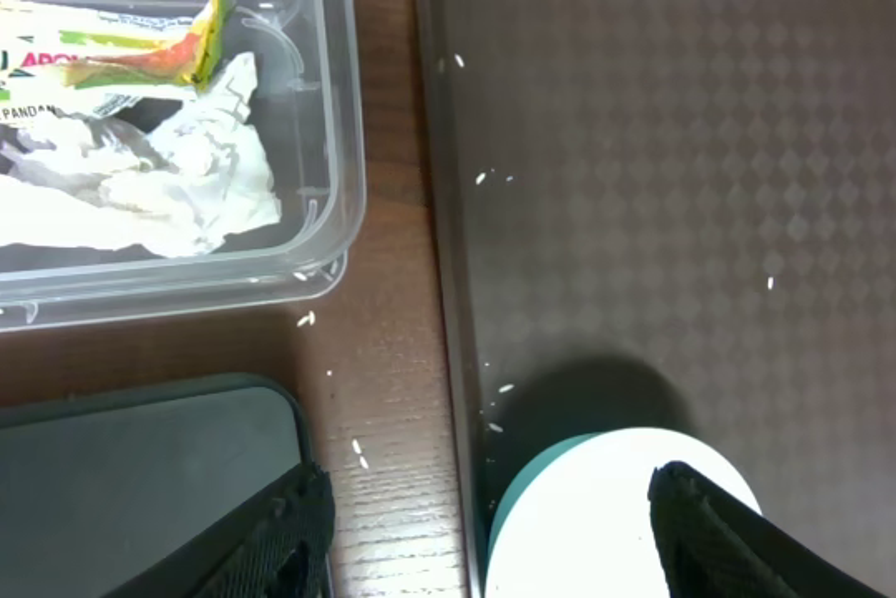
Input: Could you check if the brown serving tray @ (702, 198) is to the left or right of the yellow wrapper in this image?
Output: right
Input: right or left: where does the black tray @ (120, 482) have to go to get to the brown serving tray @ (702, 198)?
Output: right
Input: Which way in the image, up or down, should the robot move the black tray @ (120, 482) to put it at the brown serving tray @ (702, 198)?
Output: up
